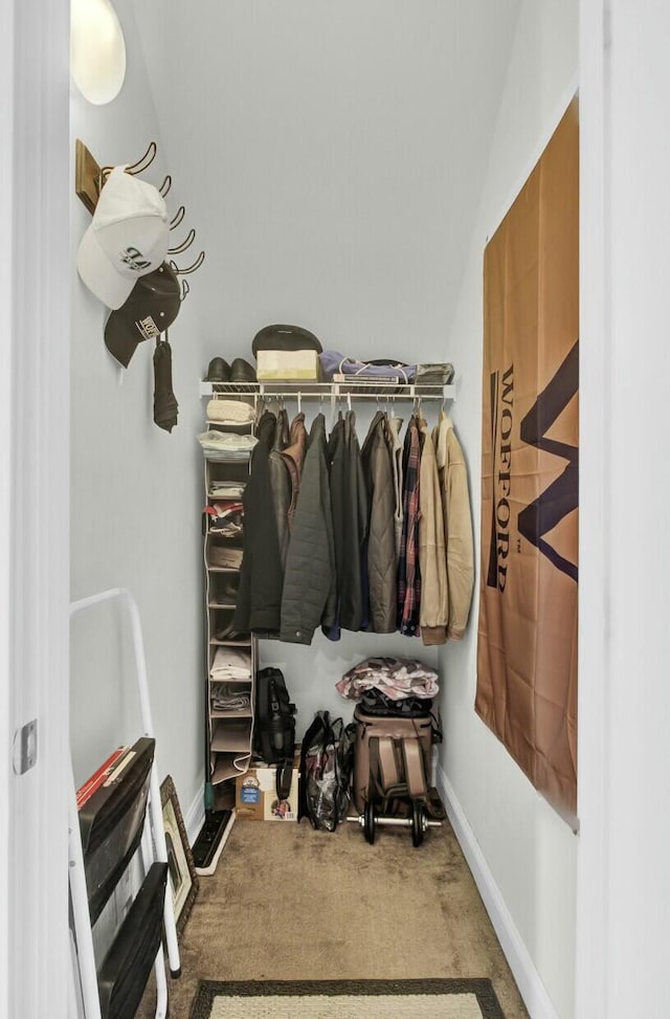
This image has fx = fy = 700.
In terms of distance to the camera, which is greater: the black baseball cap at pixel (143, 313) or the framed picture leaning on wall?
The framed picture leaning on wall.

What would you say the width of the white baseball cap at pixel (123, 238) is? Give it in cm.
18 cm.

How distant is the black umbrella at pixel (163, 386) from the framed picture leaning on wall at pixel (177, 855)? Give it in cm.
133 cm.

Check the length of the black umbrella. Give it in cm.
28 cm.

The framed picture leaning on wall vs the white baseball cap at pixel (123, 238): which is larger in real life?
The framed picture leaning on wall.

